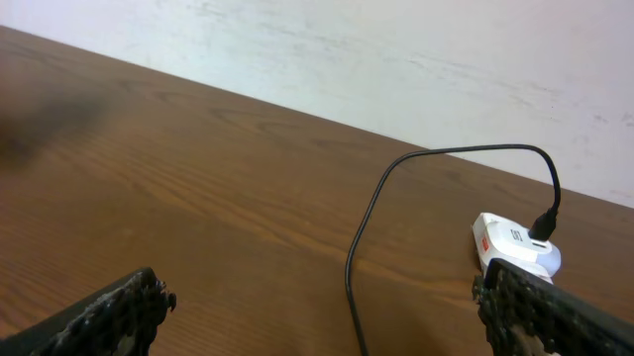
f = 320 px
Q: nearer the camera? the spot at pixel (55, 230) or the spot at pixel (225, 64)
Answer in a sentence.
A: It's the spot at pixel (55, 230).
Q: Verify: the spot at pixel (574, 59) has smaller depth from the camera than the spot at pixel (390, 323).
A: no
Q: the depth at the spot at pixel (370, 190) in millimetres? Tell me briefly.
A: Somewhere near 441mm.
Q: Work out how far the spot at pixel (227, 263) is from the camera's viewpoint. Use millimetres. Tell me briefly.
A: 300mm.
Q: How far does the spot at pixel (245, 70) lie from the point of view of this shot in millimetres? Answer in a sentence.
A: The camera is 622mm from the spot at pixel (245, 70).
